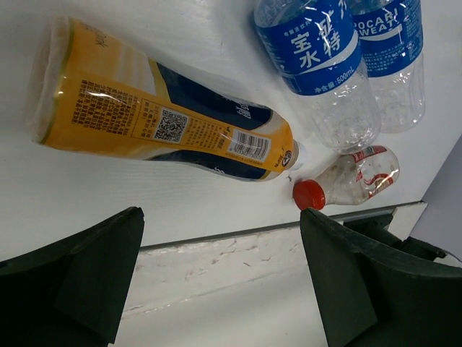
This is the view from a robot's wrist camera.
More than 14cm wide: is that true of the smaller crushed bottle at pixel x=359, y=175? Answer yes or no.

no

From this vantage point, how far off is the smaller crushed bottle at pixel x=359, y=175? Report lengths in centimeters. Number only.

37.4

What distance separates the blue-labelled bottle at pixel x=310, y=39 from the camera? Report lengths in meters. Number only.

0.184

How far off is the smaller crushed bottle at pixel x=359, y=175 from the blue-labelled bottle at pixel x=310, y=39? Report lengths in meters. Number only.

0.240

